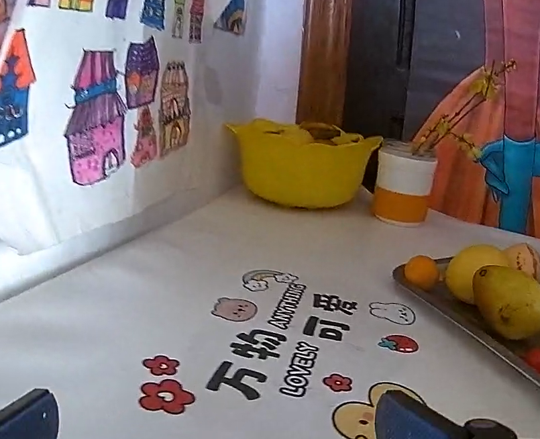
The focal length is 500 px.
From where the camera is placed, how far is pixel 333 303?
40.8cm

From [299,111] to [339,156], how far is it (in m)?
0.211

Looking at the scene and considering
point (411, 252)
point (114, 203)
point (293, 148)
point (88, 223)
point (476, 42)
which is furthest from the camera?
point (476, 42)

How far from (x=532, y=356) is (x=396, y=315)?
0.398ft

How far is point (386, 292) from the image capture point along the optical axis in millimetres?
443

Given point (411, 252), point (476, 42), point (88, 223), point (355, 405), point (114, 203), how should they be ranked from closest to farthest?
point (355, 405) < point (88, 223) < point (114, 203) < point (411, 252) < point (476, 42)

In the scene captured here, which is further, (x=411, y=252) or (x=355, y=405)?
(x=411, y=252)

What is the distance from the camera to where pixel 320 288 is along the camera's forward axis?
1.425 feet

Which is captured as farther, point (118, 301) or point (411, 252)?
point (411, 252)

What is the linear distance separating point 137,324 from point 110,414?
98 mm

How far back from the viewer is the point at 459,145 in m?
0.966

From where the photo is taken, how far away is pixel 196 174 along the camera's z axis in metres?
0.604

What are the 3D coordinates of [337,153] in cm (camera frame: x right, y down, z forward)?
(8.5, -8.3, 61.5)

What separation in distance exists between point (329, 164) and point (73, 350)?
42.5 centimetres

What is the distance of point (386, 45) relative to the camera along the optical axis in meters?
0.947

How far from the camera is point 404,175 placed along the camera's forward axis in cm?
64.1

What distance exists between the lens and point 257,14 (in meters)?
0.744

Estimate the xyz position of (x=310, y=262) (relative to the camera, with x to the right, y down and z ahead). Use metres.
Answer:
(0.040, 0.042, 0.491)

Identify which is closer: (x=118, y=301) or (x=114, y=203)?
(x=118, y=301)

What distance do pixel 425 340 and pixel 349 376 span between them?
89mm

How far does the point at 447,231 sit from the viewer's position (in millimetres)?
662

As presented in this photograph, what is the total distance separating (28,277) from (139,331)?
0.102m

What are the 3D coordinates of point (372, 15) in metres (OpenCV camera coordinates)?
(0.213, -0.414, 0.935)
